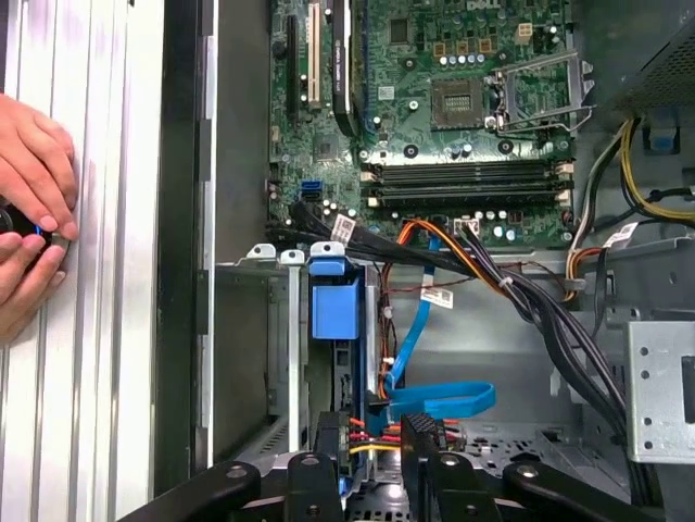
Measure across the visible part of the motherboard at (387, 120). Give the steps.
Real size ≈ 25.1 cm
Edges: (271, 118), (579, 125)
Size in the image = sqrt((579 - 271)^2 + (125 - 118)^2) = 308 px
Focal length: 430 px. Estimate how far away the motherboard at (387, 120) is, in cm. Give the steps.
Distance from the camera = focal length * real size / size in the image = 430 * 25.1 / 308 = 35.0 cm
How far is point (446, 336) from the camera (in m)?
0.361
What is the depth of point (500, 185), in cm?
33.9
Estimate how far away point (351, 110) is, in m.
0.306
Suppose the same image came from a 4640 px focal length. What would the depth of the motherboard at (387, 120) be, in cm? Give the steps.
Distance from the camera = focal length * real size / size in the image = 4640 * 25.1 / 308 = 378.1 cm
